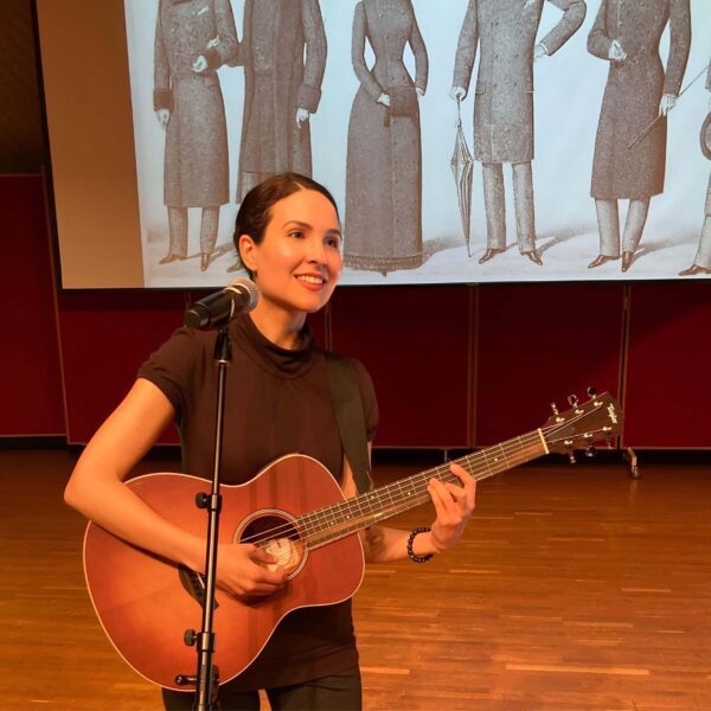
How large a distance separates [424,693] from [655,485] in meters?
2.48

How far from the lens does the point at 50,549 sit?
330 centimetres

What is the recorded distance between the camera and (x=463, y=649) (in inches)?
94.8

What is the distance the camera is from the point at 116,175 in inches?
160

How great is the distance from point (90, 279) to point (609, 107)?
339 centimetres

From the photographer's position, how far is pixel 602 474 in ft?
13.7

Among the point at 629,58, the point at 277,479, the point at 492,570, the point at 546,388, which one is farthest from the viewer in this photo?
the point at 546,388

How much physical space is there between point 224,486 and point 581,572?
2256mm

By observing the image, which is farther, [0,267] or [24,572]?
[0,267]

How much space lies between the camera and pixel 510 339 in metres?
4.32

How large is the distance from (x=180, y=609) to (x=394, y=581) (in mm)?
1817

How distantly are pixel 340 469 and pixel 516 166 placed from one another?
2.99 meters

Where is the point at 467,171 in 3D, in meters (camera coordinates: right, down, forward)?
(0.67, -1.10, 3.84)

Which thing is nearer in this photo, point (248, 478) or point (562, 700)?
point (248, 478)

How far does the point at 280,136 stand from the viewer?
389 centimetres

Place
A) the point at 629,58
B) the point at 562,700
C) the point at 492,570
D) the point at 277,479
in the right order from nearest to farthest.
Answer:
1. the point at 277,479
2. the point at 562,700
3. the point at 492,570
4. the point at 629,58

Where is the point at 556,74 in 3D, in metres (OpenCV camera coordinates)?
(1.15, -1.61, 3.68)

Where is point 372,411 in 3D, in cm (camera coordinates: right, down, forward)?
(4, 12, 135)

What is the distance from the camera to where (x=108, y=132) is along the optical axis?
4.01m

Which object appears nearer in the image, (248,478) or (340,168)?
(248,478)

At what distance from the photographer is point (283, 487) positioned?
1281 mm

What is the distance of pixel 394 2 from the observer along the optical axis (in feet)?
12.0

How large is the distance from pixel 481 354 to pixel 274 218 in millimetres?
3311
